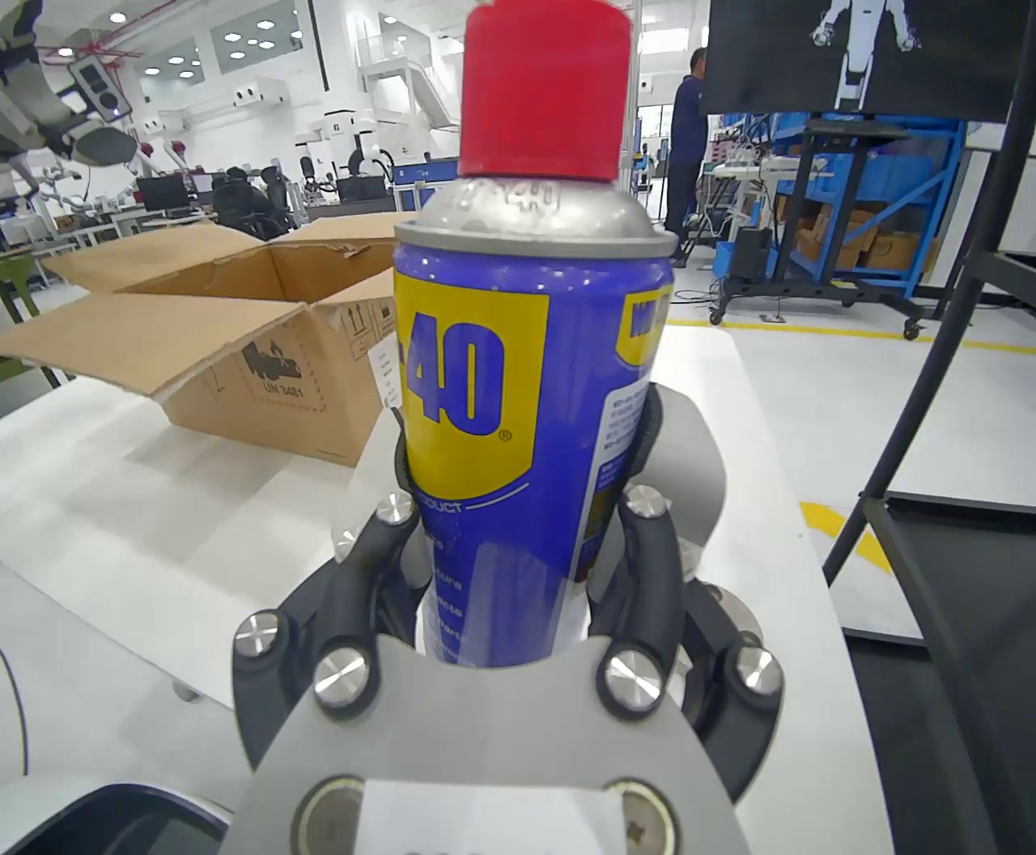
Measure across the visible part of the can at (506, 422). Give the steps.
Real size ~ 5.6 cm
Opposite edges: (404, 420), (636, 425)
Size in the image = sqrt((636 - 404)**2 + (425 - 420)**2) = 232 px
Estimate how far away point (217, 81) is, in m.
5.126
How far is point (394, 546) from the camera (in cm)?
8.4
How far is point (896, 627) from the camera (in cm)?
76.6
